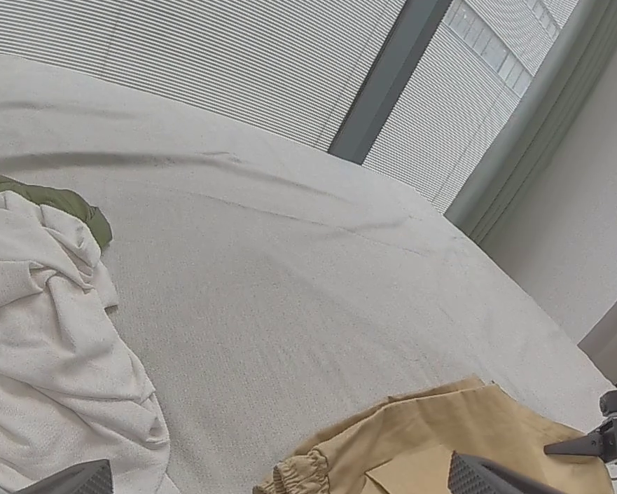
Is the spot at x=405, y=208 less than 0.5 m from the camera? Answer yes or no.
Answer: no
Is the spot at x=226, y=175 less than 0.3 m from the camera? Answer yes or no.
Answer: no
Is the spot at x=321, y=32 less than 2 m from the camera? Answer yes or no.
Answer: yes
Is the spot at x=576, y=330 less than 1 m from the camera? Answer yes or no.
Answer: no
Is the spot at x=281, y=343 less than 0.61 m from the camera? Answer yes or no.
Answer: yes
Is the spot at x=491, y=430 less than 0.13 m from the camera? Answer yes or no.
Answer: no
